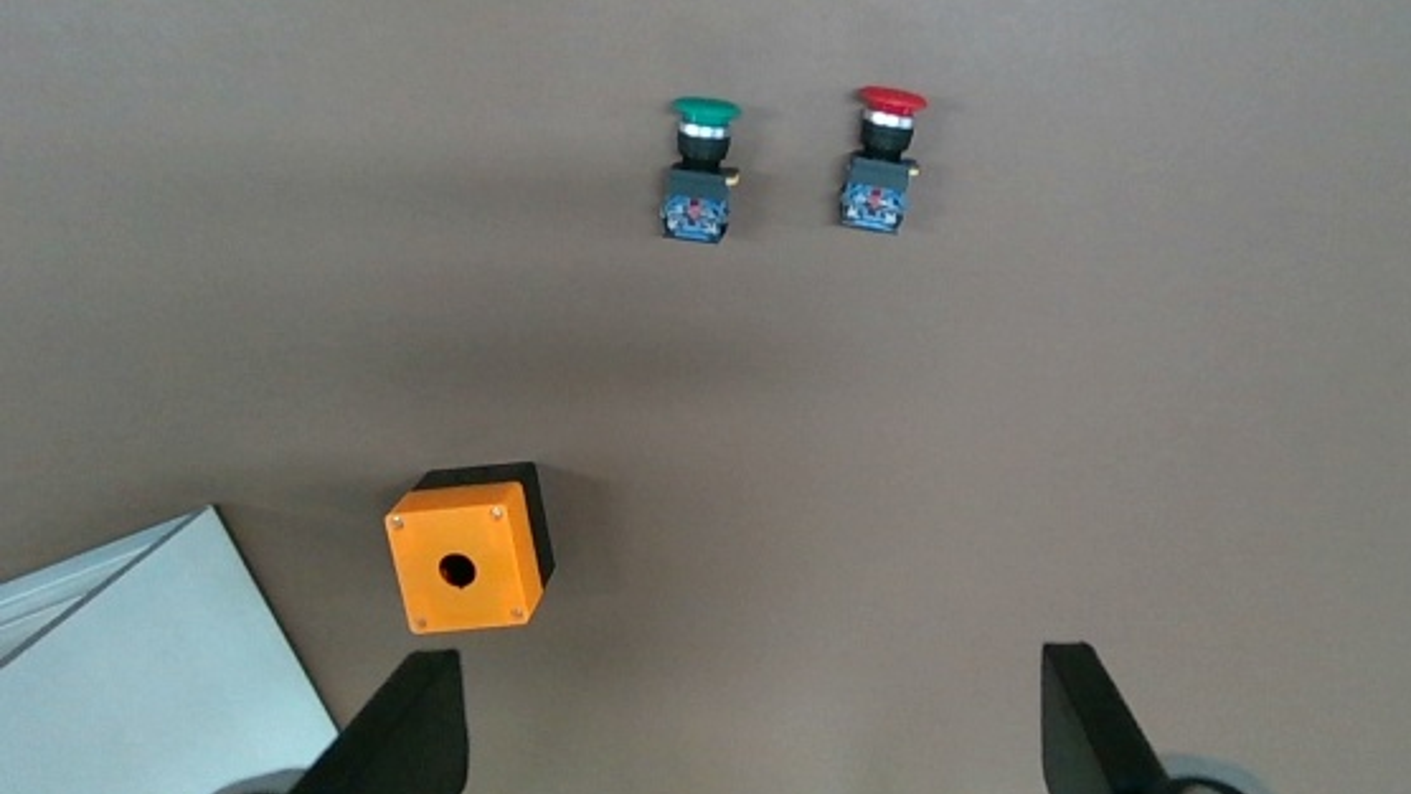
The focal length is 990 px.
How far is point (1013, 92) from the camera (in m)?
0.56
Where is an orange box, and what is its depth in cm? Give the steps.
Location: (470, 544)
Endpoints: (391, 555), (548, 541)
Size in the image = sqrt((548 - 391)**2 + (555 - 541)**2) = 158 px
Real size ~ 9.0 cm
Distance = focal length * real size / size in the image = 990 * 9.0 / 158 = 56.4 cm
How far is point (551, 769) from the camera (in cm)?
67.8
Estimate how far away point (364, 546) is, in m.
0.64
